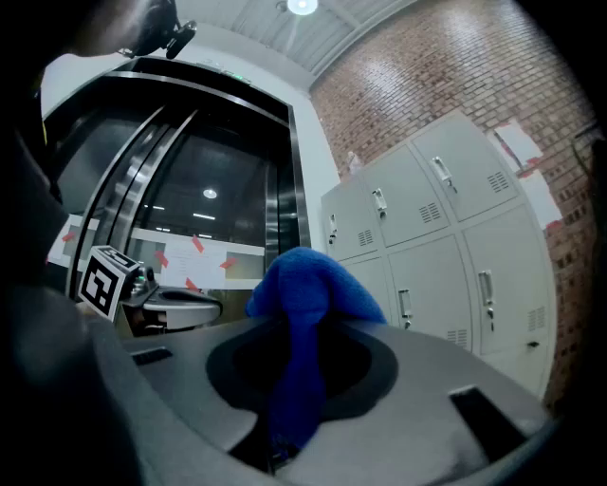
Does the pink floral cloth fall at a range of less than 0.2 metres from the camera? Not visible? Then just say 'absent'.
absent

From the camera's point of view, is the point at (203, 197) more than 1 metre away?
no

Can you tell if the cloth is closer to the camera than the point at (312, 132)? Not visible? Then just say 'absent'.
yes

